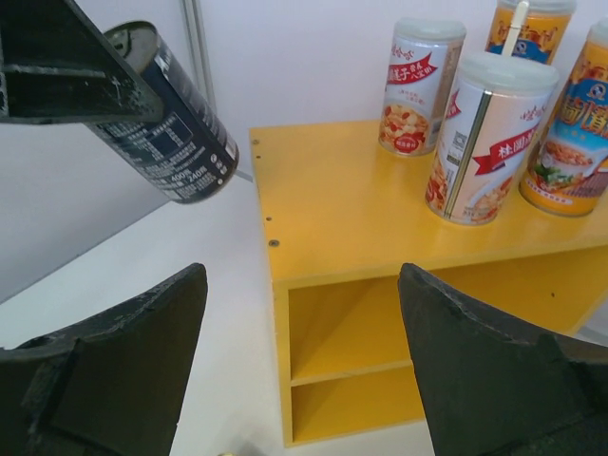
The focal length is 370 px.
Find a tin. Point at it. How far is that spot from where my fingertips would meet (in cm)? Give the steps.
Where the fingertips would meet: pixel (302, 269), depth ~ 14.9 cm
Tin: pixel (499, 97), depth ~ 24.5 cm
Ahead = object depth - fingertip depth = 24.5 - 14.9 = 9.6 cm
Right of the fingertips ~ 13.0 cm
Down from the fingertips ~ -10.4 cm
Distance = sqrt(ahead**2 + right**2 + down**2) = sqrt(9.6**2 + 13.0**2 + (-10.4)**2) = 19.2 cm
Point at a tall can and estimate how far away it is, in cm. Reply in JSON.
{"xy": [427, 47], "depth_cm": 32.7}
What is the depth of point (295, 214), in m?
0.323
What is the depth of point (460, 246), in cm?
29.8
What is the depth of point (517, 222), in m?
0.321
